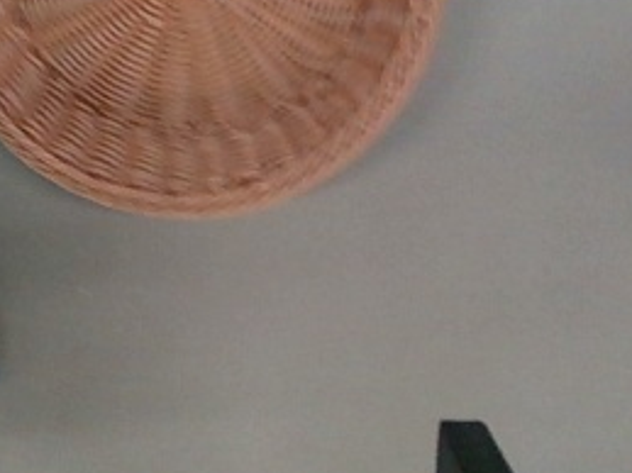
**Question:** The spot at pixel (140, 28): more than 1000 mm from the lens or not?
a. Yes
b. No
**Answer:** b

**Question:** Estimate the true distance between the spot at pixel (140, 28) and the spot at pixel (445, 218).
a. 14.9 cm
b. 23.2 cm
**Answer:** b

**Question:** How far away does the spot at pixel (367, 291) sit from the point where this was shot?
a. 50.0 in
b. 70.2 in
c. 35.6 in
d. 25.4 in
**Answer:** d

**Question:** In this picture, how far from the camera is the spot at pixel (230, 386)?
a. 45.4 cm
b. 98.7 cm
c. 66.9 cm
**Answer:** c

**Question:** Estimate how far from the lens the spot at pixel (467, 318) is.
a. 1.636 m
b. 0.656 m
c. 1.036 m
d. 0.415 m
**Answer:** b

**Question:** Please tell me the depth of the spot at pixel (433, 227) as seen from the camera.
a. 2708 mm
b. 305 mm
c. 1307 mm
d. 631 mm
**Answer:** d

